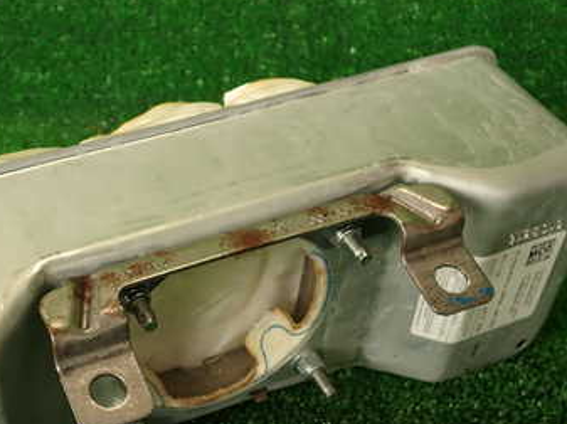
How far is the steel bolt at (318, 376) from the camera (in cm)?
43.2
